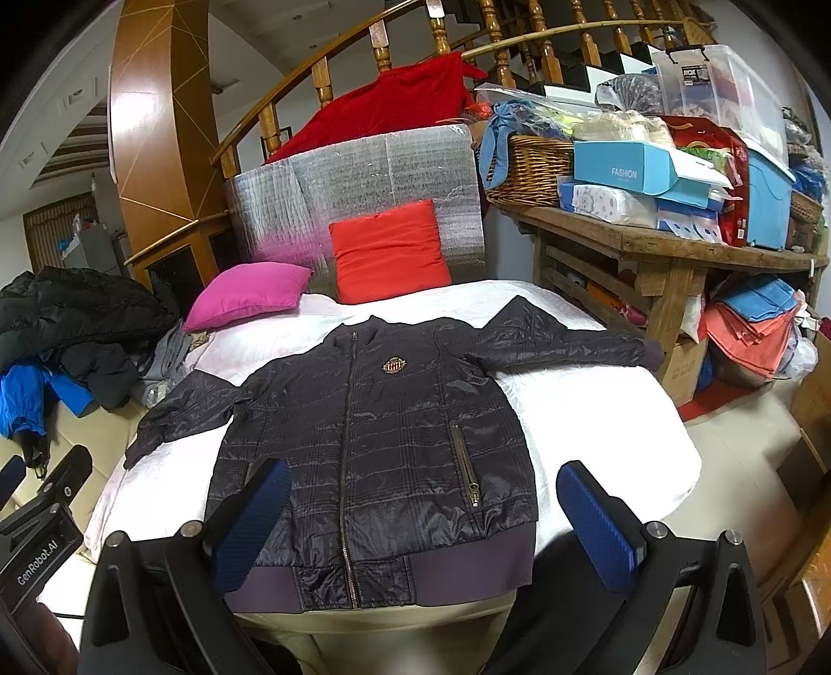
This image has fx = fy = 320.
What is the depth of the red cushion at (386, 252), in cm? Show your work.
Actual size: about 39.2 cm
Edge pixels: (336, 264), (440, 241)
Size in pixels = sqrt((440 - 336)^2 + (264 - 241)^2) = 107 px
Distance = focal length * actual size / size in pixels = 320 * 39.2 / 107 = 117.2 cm
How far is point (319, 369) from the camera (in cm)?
69.4
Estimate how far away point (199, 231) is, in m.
0.91
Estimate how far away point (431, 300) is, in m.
0.96
